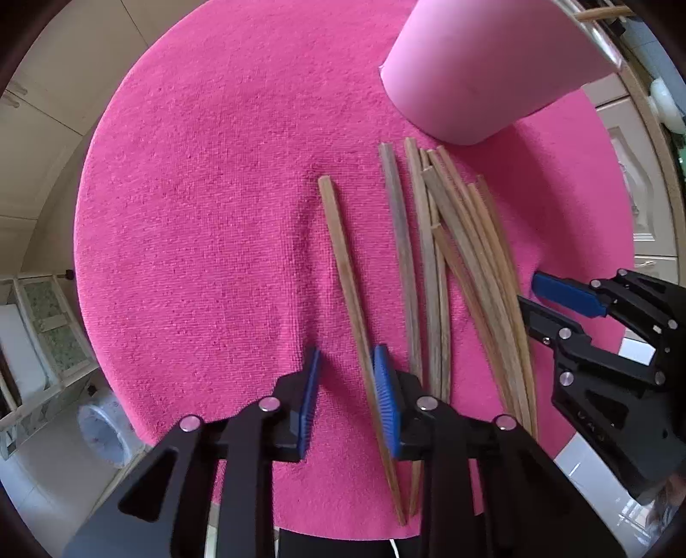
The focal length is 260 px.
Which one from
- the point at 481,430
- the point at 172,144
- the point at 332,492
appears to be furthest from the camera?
the point at 332,492

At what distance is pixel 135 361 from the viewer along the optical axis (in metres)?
0.09

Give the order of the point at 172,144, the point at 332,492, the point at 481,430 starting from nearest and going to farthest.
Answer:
the point at 481,430 → the point at 172,144 → the point at 332,492

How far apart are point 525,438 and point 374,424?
7.7cm

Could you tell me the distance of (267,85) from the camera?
95 mm

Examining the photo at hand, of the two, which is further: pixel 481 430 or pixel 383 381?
pixel 383 381

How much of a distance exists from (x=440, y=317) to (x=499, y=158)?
0.10m

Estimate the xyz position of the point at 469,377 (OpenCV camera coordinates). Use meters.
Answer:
(0.069, 0.049, 0.127)

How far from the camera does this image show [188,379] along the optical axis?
0.10 metres

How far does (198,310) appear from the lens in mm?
99

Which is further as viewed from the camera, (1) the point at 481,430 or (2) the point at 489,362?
(2) the point at 489,362

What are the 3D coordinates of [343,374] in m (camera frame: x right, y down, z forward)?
(-0.001, 0.038, 0.113)

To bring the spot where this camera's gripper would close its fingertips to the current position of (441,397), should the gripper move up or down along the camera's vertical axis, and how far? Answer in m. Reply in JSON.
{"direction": "down", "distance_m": 0.022}

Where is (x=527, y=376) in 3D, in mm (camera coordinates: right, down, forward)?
(109, 53, 123)

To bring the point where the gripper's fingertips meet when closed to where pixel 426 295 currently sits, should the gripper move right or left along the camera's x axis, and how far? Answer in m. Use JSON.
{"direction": "right", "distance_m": 0.037}

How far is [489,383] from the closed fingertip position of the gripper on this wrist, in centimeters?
8.8

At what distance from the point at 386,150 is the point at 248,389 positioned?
0.401 feet

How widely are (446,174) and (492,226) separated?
36mm

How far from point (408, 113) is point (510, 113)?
0.05m

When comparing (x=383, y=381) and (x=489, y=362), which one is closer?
(x=383, y=381)

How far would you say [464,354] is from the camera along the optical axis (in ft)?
0.41

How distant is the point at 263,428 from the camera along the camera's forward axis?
0.219 ft

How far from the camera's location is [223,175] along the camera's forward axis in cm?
9.6

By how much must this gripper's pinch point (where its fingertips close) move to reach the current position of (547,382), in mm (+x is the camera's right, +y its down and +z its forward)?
(150, 35, 12)

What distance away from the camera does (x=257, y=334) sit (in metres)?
0.10

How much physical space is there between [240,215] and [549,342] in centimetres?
15.5

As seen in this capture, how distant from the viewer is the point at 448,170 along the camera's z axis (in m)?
0.11
